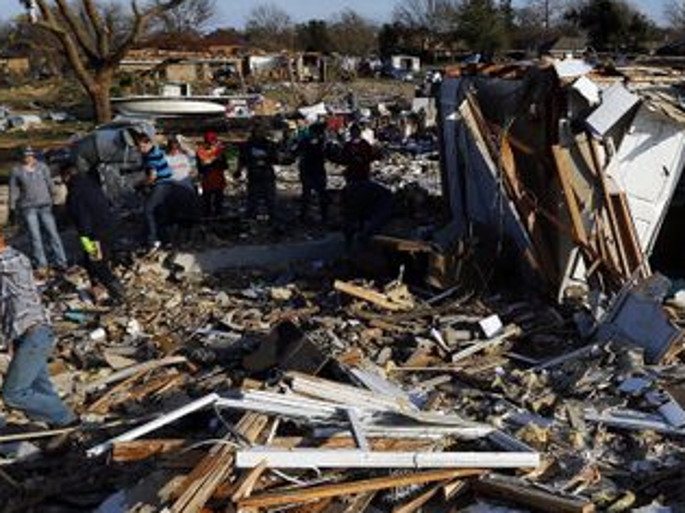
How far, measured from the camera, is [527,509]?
16.2ft

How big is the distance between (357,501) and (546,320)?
445 cm

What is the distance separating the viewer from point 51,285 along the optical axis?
439 inches

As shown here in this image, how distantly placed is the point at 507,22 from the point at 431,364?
37.9m

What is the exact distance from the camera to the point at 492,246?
9.77m

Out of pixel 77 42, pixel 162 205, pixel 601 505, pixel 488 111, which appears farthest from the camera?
pixel 77 42

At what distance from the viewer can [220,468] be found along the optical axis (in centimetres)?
504

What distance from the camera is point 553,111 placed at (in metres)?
8.81

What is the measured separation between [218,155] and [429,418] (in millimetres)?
8277

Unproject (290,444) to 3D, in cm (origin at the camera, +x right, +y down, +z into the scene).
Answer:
(-28, 118, 543)

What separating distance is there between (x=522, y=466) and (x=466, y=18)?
40053 mm

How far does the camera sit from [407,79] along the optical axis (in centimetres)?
4388

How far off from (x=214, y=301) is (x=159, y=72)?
32.8 m

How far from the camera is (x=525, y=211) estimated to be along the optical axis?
916cm

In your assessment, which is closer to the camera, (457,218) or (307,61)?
(457,218)

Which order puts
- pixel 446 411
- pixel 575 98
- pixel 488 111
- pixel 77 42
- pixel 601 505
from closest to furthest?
pixel 601 505
pixel 446 411
pixel 575 98
pixel 488 111
pixel 77 42

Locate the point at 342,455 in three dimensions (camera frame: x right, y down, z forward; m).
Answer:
(0.04, 1.23, 5.25)

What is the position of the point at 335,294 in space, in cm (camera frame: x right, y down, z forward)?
(-1, 44, 1001)

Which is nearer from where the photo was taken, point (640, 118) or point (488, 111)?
point (640, 118)

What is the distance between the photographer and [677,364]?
7245mm

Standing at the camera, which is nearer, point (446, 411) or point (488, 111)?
point (446, 411)

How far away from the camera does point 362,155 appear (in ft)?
39.6

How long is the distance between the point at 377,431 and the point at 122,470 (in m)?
1.73
